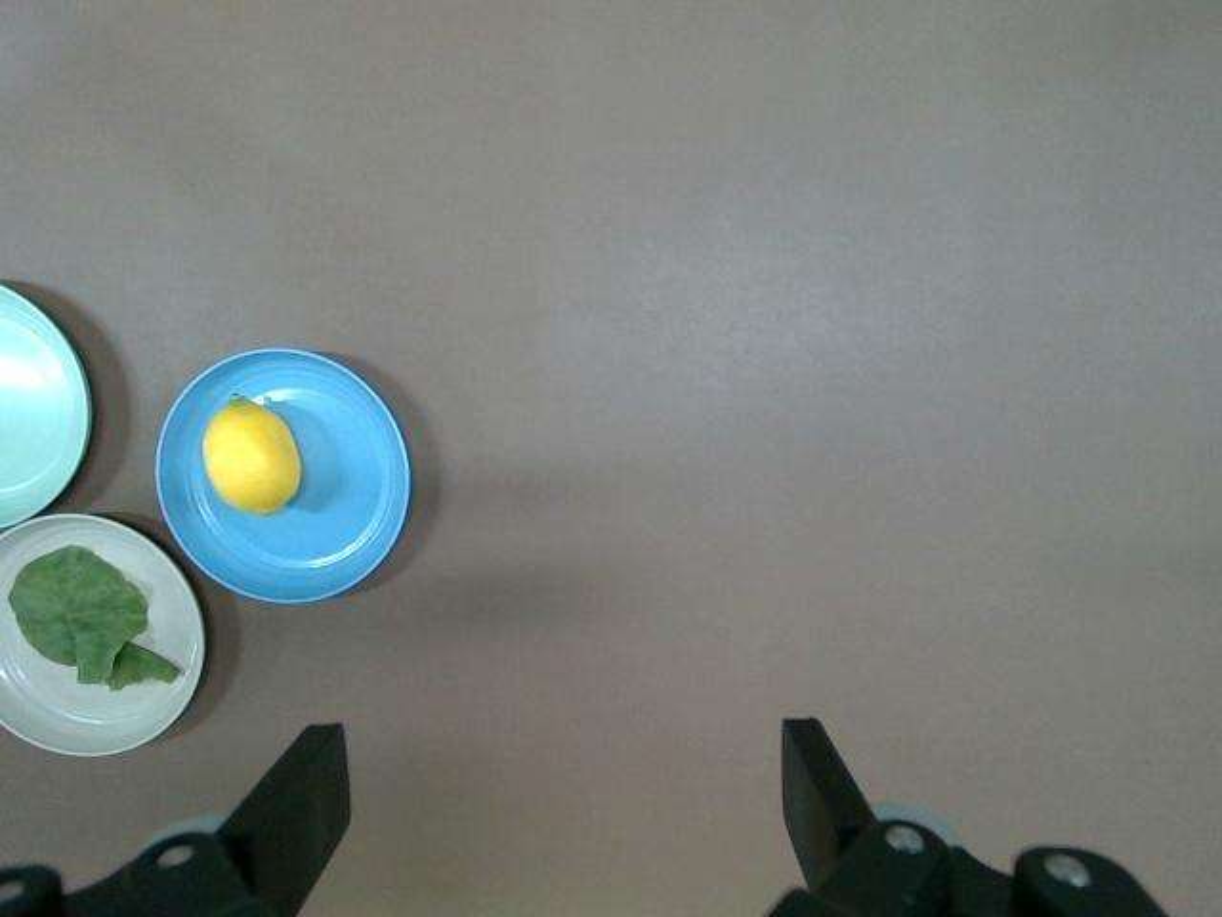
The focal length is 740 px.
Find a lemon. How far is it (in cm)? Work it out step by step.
Pixel: (251, 457)
Edges: (211, 418), (291, 498)
Apparent span = √((291 − 211)² + (498 − 418)²) = 113 px
True span ≈ 7.9 cm
Distance from the camera = focal length × true span ÷ apparent span = 740 × 7.9 ÷ 113 = 51.7 cm
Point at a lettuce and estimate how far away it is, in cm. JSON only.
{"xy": [81, 612], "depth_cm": 58.0}
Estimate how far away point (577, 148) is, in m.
0.56
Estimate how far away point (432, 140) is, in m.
0.56
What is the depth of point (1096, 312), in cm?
56.1
